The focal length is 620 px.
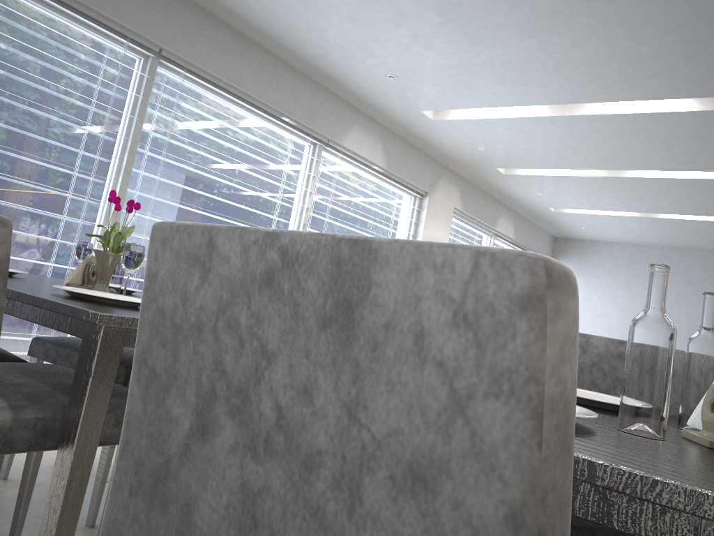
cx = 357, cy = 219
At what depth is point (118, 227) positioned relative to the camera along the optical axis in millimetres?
1703

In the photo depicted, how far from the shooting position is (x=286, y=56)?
4694mm

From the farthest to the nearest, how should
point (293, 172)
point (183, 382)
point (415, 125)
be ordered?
point (415, 125) → point (293, 172) → point (183, 382)

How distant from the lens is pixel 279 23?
414 centimetres

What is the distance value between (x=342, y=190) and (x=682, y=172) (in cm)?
323

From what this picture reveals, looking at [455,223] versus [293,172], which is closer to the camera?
[293,172]

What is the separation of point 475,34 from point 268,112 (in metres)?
1.77

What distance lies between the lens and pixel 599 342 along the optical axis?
1.39m

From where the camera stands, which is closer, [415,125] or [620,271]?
[415,125]

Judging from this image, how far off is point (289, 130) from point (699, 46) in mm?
2963

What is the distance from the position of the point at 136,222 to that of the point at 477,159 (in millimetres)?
3726

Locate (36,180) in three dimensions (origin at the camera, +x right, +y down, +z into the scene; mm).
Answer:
(-1806, -220, 3475)

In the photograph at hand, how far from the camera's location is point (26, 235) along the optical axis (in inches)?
136

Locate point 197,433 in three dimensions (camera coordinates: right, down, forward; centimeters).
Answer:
(-12, 16, 46)

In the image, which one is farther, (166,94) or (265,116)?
(265,116)

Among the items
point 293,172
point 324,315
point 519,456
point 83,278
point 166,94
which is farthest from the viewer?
point 293,172

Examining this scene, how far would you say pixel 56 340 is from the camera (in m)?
1.96

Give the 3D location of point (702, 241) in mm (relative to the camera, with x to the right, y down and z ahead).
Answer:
(4715, 305, 8412)

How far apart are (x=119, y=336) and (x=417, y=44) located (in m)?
3.40

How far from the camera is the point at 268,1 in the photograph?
12.7 feet

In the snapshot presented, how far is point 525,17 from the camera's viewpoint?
137 inches

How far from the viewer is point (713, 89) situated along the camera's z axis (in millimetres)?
3922

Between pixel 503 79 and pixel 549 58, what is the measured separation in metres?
0.48
